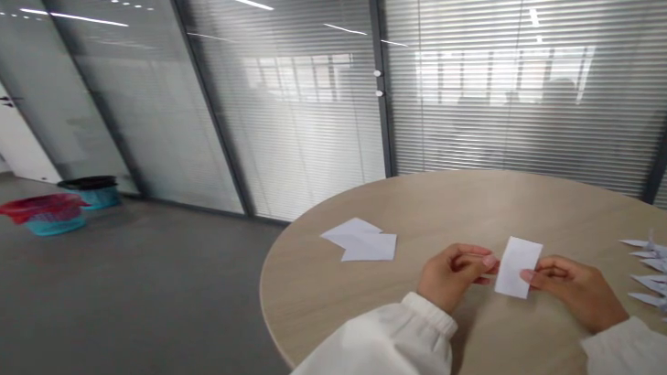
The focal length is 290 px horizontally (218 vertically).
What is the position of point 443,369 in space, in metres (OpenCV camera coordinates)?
(0.101, 0.225, 0.271)

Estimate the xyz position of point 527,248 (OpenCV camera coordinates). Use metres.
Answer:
(0.226, 0.102, 0.306)

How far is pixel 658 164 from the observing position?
70.9cm

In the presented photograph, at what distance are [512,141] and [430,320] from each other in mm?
2283

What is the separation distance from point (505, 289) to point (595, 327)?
0.326 ft

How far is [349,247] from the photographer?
56.1cm

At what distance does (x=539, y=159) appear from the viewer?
1.692m

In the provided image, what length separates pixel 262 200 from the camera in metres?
2.529

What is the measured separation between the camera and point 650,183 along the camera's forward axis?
2.413 feet

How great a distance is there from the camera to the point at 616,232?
0.430 metres

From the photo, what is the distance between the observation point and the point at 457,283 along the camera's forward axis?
0.313m

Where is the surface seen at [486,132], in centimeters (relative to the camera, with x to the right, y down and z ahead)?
(138.5, -68.8, 242.7)

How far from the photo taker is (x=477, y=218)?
1.954 feet

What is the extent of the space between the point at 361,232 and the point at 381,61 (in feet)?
3.274

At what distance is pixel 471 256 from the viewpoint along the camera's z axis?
13.67 inches
